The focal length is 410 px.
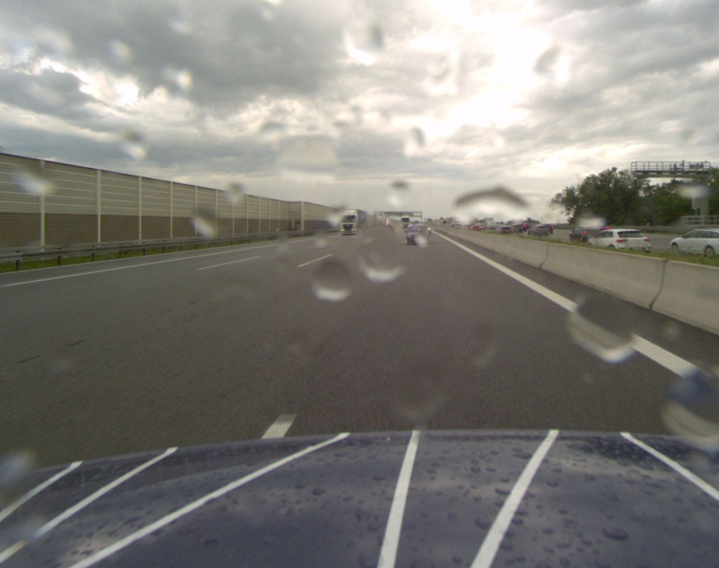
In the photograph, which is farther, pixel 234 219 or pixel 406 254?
pixel 234 219

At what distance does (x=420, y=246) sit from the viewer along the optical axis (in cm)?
2666

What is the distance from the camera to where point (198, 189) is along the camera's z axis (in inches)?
1622

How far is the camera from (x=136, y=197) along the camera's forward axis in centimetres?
3301

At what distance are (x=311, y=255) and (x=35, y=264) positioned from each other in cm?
1371

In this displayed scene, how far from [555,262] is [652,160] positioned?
40938mm

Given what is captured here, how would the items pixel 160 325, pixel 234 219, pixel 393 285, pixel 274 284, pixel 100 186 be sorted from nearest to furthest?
pixel 160 325
pixel 393 285
pixel 274 284
pixel 100 186
pixel 234 219

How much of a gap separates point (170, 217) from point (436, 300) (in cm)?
3385

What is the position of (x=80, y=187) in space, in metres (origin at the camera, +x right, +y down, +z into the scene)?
(-17.33, -6.30, 28.00)

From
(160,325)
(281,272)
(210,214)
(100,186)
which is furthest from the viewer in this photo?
(210,214)

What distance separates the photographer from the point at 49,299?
37.5ft

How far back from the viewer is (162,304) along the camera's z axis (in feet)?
32.4

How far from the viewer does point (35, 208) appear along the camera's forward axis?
25285 millimetres

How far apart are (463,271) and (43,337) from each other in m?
9.98

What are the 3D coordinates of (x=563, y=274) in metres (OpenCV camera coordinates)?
(5.42, -0.24, 10.15)

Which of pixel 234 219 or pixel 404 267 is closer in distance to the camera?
pixel 404 267

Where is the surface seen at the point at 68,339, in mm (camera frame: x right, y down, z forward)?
(-4408, 785, 7219)

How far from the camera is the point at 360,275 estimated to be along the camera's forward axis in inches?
521

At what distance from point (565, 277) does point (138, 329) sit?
9.23 meters

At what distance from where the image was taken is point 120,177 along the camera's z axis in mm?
31206

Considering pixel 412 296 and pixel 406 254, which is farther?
pixel 406 254

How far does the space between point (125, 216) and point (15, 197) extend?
7777 millimetres

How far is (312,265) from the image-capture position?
664 inches
